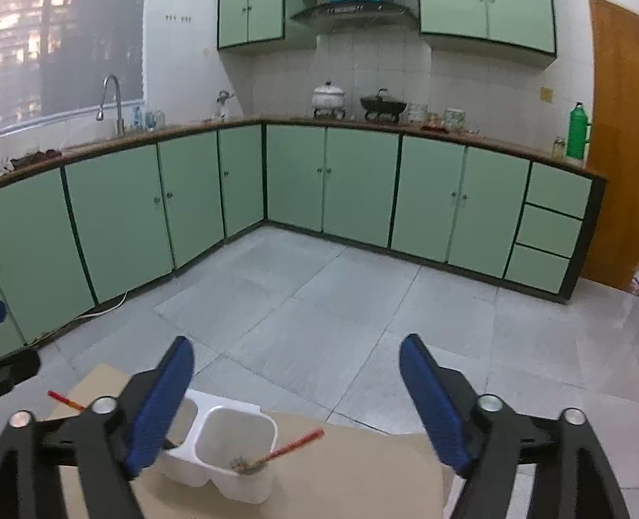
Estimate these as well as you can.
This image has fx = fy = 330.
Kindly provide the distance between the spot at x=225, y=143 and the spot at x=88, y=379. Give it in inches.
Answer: ~64.9 in
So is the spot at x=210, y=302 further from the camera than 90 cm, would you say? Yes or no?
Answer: yes
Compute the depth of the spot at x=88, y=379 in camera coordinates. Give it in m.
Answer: ~0.423 m
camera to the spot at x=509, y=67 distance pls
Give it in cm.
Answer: ~158.3 cm
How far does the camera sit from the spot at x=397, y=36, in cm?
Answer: ~185.3 cm
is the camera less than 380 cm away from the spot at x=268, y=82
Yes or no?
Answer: yes
